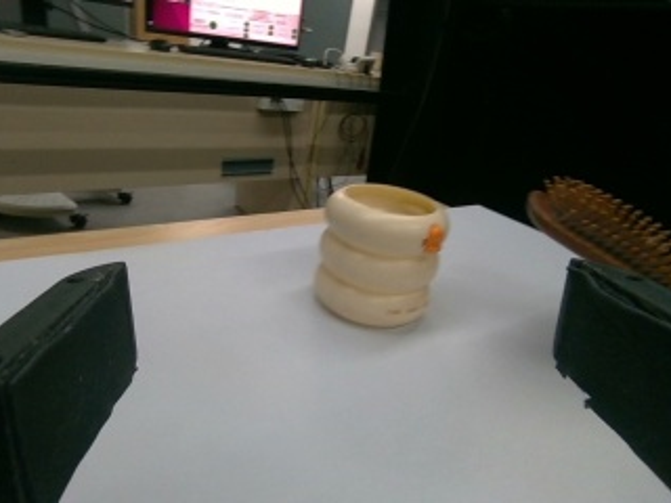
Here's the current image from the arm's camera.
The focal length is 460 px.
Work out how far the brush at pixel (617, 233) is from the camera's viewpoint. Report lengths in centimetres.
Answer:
31.7
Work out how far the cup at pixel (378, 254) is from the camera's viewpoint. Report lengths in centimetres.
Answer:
34.9
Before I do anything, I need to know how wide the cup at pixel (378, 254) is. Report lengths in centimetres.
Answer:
9.6
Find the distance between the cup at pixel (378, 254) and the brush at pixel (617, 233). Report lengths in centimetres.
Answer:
16.6
